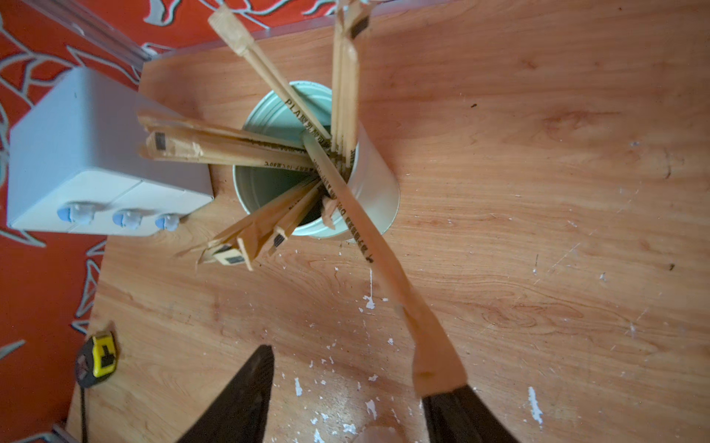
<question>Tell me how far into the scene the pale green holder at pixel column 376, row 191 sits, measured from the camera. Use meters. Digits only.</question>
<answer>0.211</answer>
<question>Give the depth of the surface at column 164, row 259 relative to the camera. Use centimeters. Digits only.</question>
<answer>44.0</answer>
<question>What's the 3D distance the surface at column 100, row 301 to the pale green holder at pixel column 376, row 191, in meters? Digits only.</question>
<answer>0.612</answer>
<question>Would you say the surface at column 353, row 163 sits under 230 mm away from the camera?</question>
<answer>yes</answer>
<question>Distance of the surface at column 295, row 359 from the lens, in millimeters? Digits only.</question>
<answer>325</answer>
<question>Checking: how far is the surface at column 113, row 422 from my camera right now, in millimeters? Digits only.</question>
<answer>432</answer>
